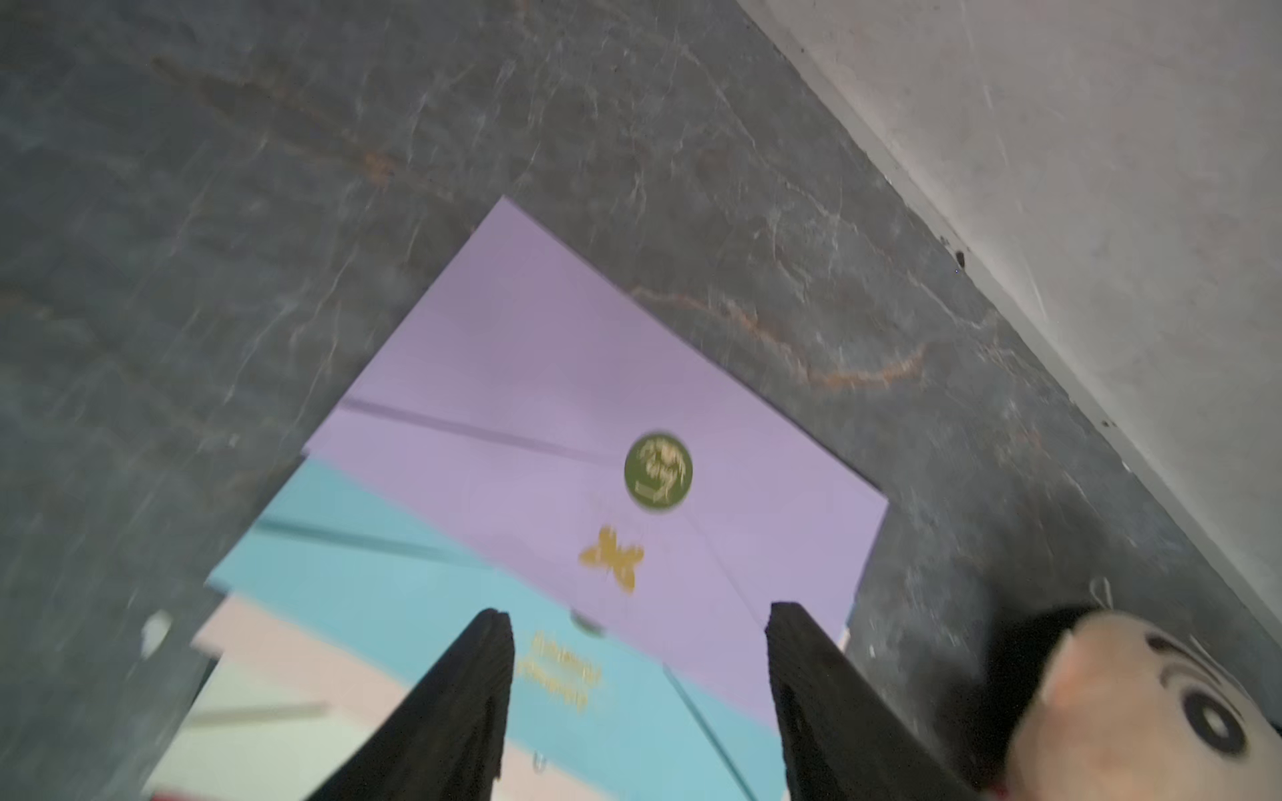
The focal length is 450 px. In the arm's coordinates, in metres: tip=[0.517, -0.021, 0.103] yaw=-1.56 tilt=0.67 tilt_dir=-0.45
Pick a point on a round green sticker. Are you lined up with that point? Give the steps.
Round green sticker: at (658, 471)
Going straight down, the gripper lands at: (566, 547)
Offset right in the picture: about 0.038 m
Offset up in the picture: about 0.028 m
Picture right, in the arm's axes = (cos(yaw), sin(yaw)) = (cos(-1.56), sin(-1.56)) = (0.011, -1.000)
Picture up, in the arm's axes = (-sin(yaw), cos(yaw)) = (1.000, 0.011)
Move = offset right * picture right + offset up * picture up = 0.038 * (0.011, -1.000) + 0.028 * (1.000, 0.011) = (0.028, -0.038) m
New position = tip + move = (0.517, -0.021) + (0.028, -0.038) = (0.545, -0.059) m
Length of the move = sqrt(0.028^2 + (-0.038)^2) = 0.047 m
Lined up (within 0.02 m)? 0.047 >= 0.02, so no
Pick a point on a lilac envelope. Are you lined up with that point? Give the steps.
Lilac envelope: at (589, 388)
Going straight down, the gripper lands at: (566, 547)
Offset right in the picture: about 0.009 m
Offset up in the picture: about 0.059 m
Picture right, in the arm's axes = (cos(yaw), sin(yaw)) = (cos(-1.56), sin(-1.56)) = (0.011, -1.000)
Picture up, in the arm's axes = (-sin(yaw), cos(yaw)) = (1.000, 0.011)
Move = offset right * picture right + offset up * picture up = 0.009 * (0.011, -1.000) + 0.059 * (1.000, 0.011) = (0.059, -0.008) m
New position = tip + move = (0.517, -0.021) + (0.059, -0.008) = (0.576, -0.029) m
Length of the move = sqrt(0.059^2 + (-0.008)^2) = 0.060 m
Lined up (within 0.02 m)? 0.060 >= 0.02, so no
